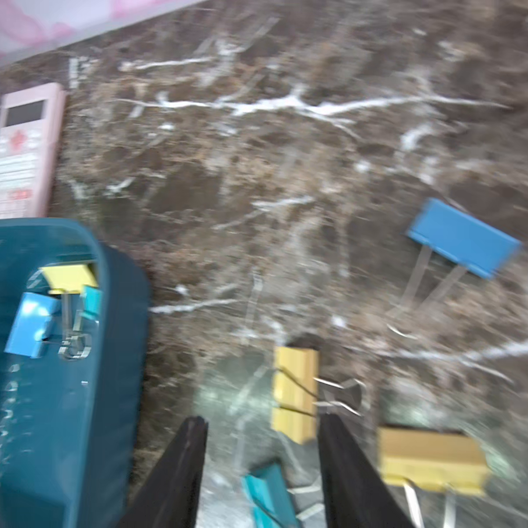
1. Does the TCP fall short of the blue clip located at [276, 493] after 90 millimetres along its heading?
no
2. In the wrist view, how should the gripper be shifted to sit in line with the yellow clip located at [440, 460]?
right by 97 millimetres and down by 69 millimetres
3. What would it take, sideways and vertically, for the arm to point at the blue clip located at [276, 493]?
right by 11 millimetres and down by 112 millimetres
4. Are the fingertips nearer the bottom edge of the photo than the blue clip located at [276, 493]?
no
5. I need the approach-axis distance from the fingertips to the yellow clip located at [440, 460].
36 millimetres
